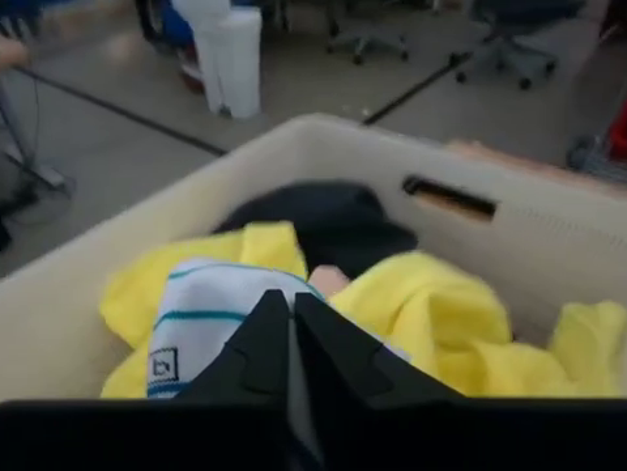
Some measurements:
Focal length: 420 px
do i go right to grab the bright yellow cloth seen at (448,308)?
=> Yes.
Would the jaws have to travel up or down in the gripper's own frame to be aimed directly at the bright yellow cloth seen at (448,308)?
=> Down.
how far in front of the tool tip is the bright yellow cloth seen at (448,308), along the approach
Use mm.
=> About 136 mm.
